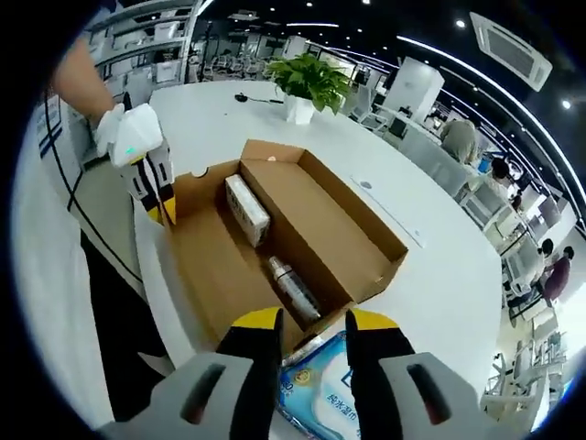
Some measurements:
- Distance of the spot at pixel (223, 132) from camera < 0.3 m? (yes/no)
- no
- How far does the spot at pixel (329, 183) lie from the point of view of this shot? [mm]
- approximately 387 mm
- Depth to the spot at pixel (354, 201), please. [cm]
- approximately 35.6 cm
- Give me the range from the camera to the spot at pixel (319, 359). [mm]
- approximately 138 mm
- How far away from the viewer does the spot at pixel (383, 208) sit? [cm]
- approximately 51.7 cm
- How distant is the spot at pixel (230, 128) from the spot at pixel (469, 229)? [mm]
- approximately 1091 mm
